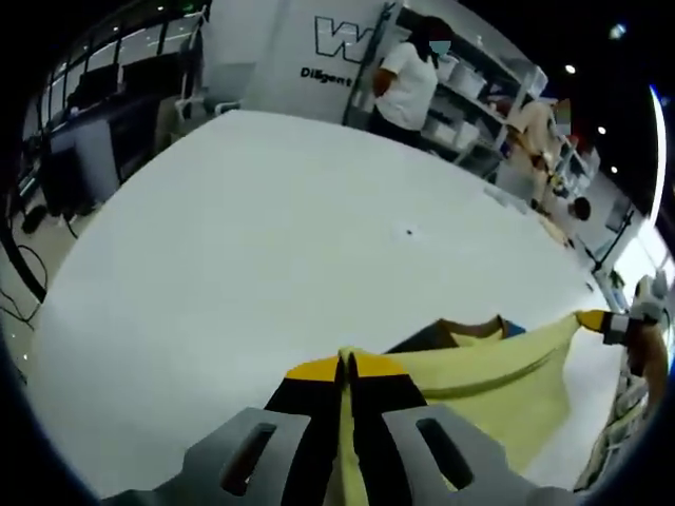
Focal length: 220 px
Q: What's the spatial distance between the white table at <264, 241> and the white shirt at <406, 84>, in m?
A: 1.304
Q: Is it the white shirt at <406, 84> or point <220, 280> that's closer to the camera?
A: point <220, 280>
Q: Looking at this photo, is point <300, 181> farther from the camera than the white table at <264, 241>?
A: Yes
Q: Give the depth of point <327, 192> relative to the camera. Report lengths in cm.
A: 35.0
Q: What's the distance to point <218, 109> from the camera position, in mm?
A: 1089
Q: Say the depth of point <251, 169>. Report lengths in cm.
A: 34.4
